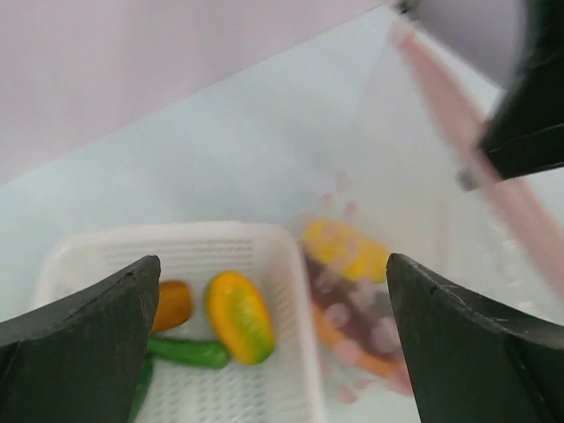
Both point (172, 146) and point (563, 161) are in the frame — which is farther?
point (172, 146)

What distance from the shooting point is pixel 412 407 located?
0.44 metres

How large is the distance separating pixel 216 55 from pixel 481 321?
621 millimetres

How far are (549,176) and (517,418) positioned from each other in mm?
676

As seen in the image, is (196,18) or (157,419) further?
(196,18)

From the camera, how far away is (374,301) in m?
0.47

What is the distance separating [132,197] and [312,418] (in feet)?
1.21

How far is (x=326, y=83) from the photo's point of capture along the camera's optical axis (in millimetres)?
679

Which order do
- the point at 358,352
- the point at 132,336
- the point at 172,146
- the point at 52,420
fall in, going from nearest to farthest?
the point at 52,420 < the point at 132,336 < the point at 358,352 < the point at 172,146

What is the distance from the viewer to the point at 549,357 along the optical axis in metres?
0.06

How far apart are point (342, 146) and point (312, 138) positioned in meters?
0.05

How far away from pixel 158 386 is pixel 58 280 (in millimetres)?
156

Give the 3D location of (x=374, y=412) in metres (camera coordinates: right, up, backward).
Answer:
(0.102, -0.223, -0.431)

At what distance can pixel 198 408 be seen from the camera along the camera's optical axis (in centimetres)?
41.4

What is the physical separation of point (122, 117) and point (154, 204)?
159mm

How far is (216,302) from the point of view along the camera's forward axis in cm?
41.3

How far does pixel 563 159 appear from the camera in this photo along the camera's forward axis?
21.9cm

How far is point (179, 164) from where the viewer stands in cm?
56.9

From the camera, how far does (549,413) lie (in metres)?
0.06

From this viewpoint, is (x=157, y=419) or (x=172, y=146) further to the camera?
(x=172, y=146)

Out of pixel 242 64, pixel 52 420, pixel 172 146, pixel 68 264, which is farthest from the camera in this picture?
pixel 242 64

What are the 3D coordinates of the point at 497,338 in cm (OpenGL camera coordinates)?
(4.2, -2.5, -7.6)

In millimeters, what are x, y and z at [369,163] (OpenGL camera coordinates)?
(133, 75, -600)
